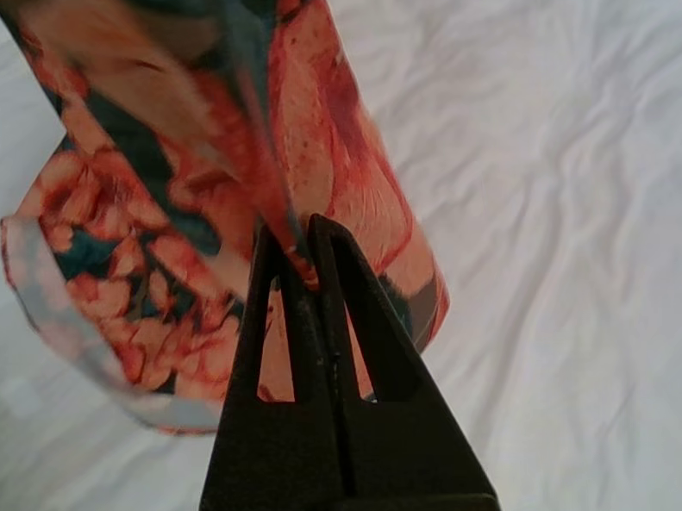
Input: Between pixel (636,178) and pixel (405,2), what's the distance in inches?
Output: 12.4 inches
Input: What distance is pixel (636,178) from the camera at in inches?
Output: 24.0 inches
Input: the depth at pixel (134,243) in inches?
Output: 22.4 inches
